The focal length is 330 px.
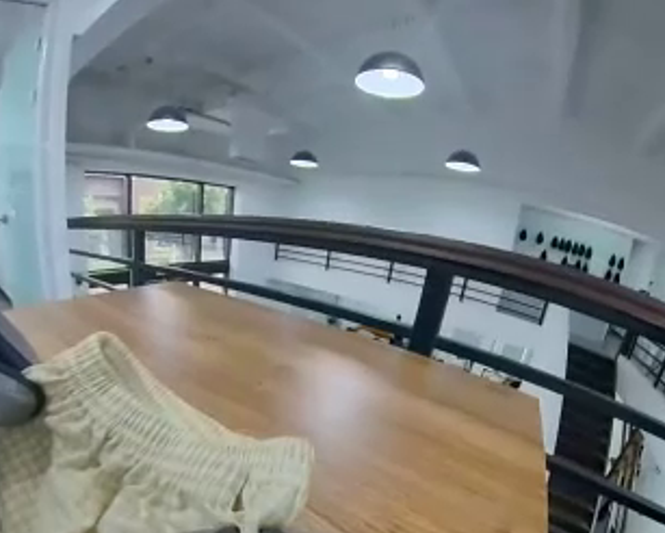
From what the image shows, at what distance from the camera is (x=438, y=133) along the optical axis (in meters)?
5.646

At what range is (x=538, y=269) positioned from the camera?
0.672 metres

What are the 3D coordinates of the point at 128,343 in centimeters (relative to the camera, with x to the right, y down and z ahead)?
(-33.4, 11.3, 45.9)

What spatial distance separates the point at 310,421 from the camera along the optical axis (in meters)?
0.341

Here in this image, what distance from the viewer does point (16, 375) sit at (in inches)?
4.06

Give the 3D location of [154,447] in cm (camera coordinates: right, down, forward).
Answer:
(-7.5, 7.5, 11.1)

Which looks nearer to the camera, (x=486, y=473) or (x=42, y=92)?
(x=486, y=473)

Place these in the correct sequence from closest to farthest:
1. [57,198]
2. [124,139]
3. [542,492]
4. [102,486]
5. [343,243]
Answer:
[102,486]
[542,492]
[343,243]
[57,198]
[124,139]

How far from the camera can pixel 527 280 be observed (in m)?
0.682

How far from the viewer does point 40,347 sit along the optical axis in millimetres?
386

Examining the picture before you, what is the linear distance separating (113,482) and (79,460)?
22 mm

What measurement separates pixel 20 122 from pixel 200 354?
7.463ft

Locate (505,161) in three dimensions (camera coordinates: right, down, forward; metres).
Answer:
(2.958, -1.878, 5.688)

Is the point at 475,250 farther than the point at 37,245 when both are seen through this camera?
No

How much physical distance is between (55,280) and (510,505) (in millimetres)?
2281

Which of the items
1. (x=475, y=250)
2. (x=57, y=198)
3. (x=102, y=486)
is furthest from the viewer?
(x=57, y=198)

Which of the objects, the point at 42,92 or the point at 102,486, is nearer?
the point at 102,486

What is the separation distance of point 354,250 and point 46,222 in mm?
1823

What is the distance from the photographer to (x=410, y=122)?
5598 mm

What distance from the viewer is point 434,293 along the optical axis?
80.3cm

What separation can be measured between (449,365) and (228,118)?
17.496 feet

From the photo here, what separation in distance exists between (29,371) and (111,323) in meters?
0.501

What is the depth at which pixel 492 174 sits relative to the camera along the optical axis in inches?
230.90
